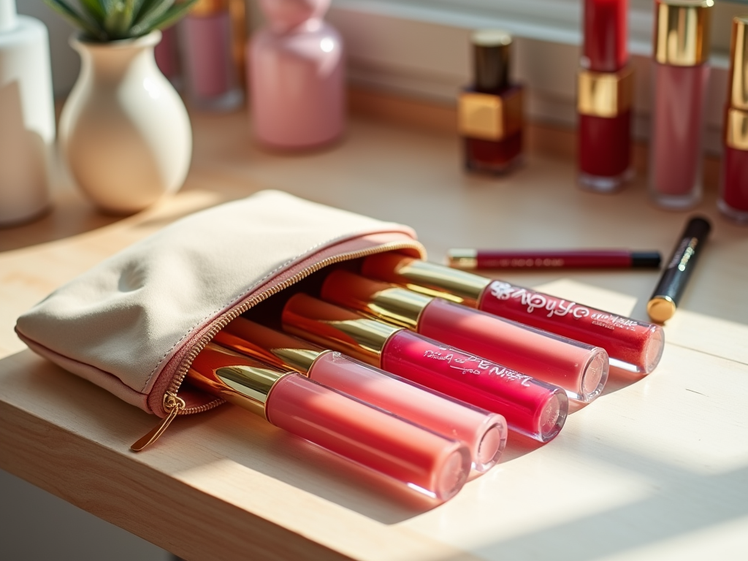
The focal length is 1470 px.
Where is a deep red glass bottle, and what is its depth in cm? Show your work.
Location: (491, 107)
Edges: (491, 30), (492, 172)
Span in the image = √((492 − 491)² + (172 − 30)²) = 142 px
Physical span ≈ 7.8 cm
Distance from the camera = focal length × physical span / span in the image = 1470 × 7.8 / 142 = 80.7 cm
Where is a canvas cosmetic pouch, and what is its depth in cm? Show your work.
Location: (192, 292)
Edges: (49, 359), (405, 226)
Span in the image = √((405 − 49)² + (359 − 226)²) = 380 px
Physical span ≈ 15.7 cm
Distance from the camera = focal length × physical span / span in the image = 1470 × 15.7 / 380 = 60.7 cm
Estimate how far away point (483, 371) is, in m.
0.57
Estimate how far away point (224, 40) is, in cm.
94.1
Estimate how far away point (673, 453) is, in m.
0.56
